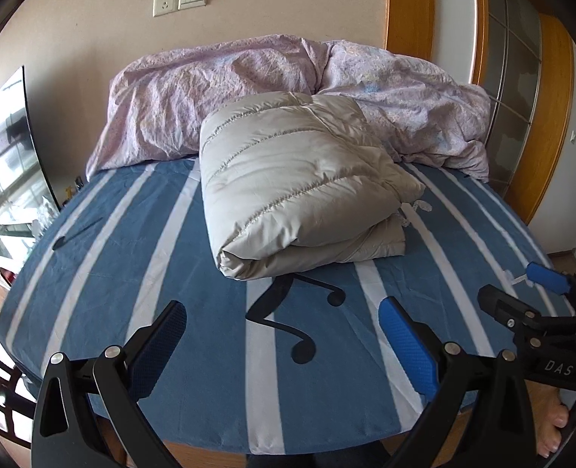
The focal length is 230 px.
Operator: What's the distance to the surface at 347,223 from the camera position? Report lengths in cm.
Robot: 22.1 centimetres.
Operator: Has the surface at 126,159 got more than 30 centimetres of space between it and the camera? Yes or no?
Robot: Yes.
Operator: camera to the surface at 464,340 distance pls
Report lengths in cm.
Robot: 19.7 centimetres.
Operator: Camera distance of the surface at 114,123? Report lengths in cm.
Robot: 42.8 centimetres.
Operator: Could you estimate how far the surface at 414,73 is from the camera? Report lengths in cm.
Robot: 43.1 centimetres.
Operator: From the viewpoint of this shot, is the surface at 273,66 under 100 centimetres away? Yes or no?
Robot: Yes.
